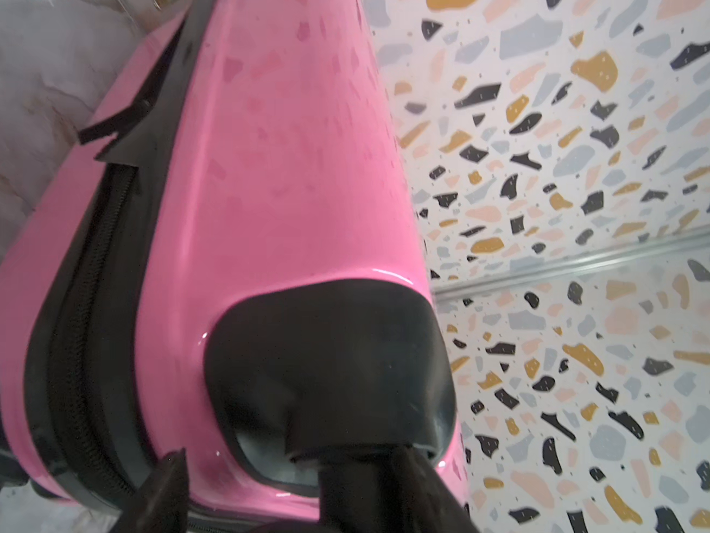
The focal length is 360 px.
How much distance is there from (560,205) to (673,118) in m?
0.176

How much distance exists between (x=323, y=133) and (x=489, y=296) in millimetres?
839

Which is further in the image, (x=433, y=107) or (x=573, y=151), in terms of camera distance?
(x=573, y=151)

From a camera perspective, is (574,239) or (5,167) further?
(574,239)

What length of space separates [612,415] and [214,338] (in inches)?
33.17

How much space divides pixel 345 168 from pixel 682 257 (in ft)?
3.042

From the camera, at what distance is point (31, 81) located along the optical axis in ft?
0.757

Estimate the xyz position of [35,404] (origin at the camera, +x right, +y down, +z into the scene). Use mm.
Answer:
(-116, 47, 115)

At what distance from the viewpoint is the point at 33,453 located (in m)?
0.118

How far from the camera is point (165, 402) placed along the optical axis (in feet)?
0.321

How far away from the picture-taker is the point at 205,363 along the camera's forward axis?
100 mm

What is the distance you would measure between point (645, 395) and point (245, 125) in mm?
854

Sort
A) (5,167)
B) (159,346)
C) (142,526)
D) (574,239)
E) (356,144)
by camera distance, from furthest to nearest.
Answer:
1. (574,239)
2. (5,167)
3. (356,144)
4. (159,346)
5. (142,526)

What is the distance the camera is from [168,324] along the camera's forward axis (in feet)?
0.335

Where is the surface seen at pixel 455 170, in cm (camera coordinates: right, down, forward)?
(15.6, -14.7, 62.8)

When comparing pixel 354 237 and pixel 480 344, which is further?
pixel 480 344

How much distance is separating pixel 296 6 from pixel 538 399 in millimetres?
805

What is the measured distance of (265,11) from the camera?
7.65 inches

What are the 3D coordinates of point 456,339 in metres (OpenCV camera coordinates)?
(0.223, 0.157, 0.895)

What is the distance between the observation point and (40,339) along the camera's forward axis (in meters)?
0.124

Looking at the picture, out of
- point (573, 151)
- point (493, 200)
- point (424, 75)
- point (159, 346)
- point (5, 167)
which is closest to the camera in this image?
point (159, 346)

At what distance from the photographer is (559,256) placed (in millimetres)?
843

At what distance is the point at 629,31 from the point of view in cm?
47.6
